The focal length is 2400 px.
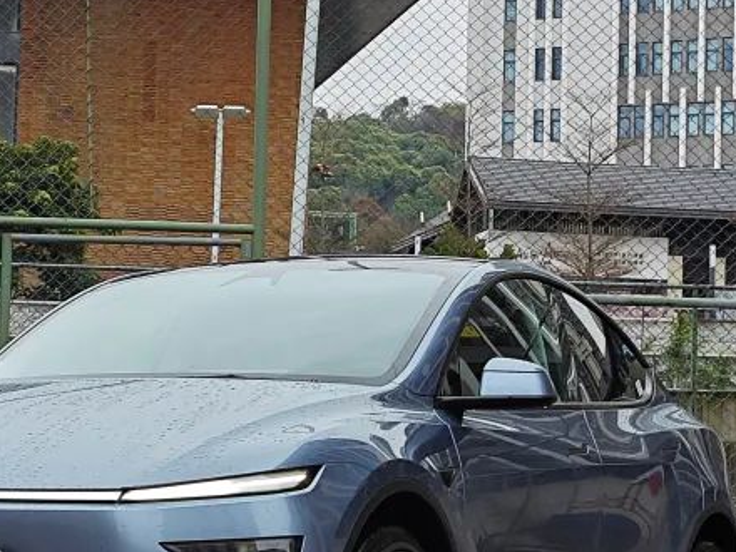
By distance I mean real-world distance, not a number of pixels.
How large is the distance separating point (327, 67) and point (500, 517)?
515 cm

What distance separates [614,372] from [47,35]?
29.6 metres

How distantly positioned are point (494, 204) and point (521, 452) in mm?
7844

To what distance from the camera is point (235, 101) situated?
30662 millimetres

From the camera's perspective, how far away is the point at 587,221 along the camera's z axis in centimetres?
2093

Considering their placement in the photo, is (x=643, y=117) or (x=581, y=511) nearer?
(x=581, y=511)

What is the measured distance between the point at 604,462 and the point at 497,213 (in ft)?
24.0

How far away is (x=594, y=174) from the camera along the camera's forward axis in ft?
63.5

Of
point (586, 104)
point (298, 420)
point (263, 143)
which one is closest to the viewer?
point (298, 420)

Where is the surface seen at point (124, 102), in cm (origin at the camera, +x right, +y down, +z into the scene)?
(-293, -208, 2886)

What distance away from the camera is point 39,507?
5623 mm

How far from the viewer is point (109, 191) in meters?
16.5

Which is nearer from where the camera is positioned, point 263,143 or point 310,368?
point 310,368

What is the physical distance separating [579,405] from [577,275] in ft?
36.9

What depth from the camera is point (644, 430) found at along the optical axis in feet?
24.9

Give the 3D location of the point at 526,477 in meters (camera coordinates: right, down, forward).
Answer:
(0.44, 0.56, 6.73)

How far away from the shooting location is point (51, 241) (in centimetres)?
1383

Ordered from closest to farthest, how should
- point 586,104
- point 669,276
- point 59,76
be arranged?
1. point 586,104
2. point 669,276
3. point 59,76

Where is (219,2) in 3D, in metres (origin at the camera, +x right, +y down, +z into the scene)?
(-1.61, -2.96, 26.12)

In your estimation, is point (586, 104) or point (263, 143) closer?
point (263, 143)

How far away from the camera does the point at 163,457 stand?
5738mm

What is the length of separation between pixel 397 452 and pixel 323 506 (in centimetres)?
40

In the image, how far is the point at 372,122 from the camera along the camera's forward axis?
11.3 meters
